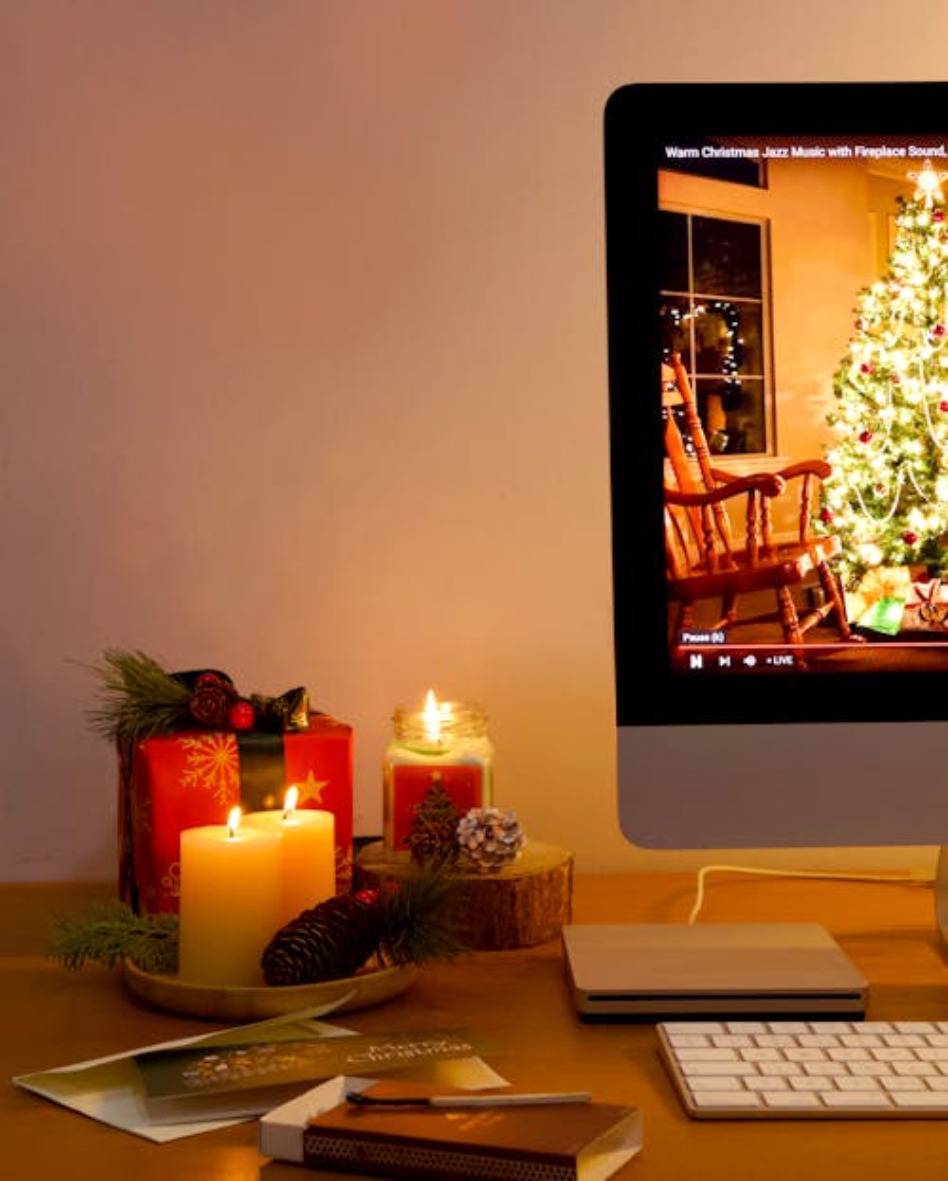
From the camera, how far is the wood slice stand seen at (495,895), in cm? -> Roughly 123.1 centimetres from the viewpoint.
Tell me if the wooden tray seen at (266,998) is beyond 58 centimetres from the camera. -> yes
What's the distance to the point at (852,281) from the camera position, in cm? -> The depth is 115.8 centimetres.
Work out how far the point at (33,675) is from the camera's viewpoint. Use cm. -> It's 145.2 centimetres away.
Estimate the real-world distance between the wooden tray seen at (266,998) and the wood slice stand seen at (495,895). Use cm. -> Around 17.6 centimetres, point to point.
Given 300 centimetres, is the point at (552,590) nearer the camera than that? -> yes
